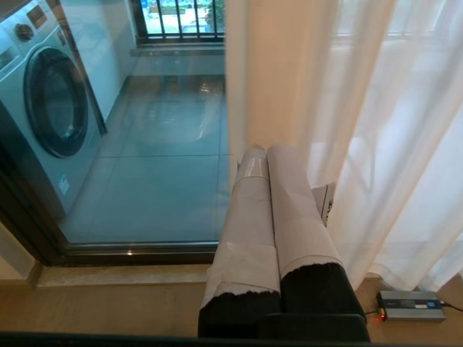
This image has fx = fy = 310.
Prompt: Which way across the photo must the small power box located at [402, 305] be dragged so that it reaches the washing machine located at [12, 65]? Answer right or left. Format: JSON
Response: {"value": "left"}

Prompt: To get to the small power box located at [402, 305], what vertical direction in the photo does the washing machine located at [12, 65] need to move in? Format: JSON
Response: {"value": "down"}

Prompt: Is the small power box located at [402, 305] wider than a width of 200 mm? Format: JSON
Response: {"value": false}

